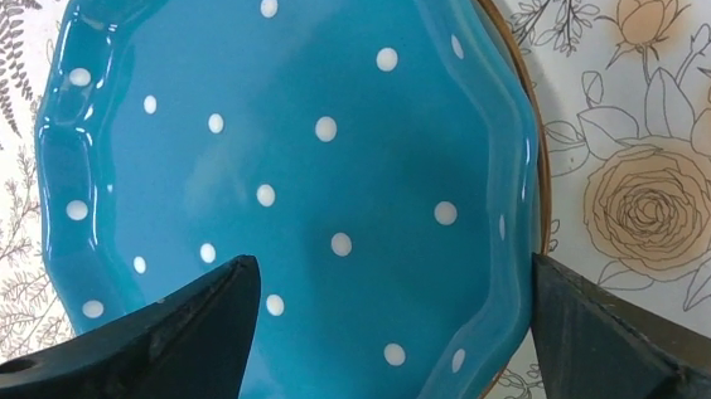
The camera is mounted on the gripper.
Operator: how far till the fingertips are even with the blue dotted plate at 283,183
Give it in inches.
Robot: 1.5
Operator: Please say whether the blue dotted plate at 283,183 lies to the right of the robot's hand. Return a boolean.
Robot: false
